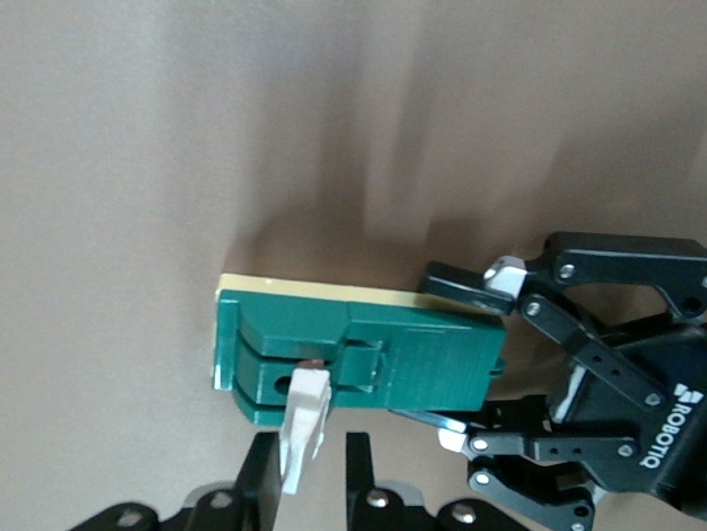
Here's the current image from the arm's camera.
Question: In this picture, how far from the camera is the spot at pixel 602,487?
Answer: 21.3 cm.

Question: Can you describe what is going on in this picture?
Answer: A black robot gripper marked ROBOTIQ reaches in from the right and holds a green block-shaped device with a white lever and a pale yellow layer along one side. The tips of another gripper are visible at the bottom edge. The background is a plain greyish-beige surface with soft shadows.

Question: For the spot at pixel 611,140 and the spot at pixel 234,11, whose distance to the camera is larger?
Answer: The spot at pixel 611,140.

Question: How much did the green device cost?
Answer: The photo doesn't show its price, so I can't tell.

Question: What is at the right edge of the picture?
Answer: A black robot gripper

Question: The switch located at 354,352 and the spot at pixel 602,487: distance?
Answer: 12.2 cm.

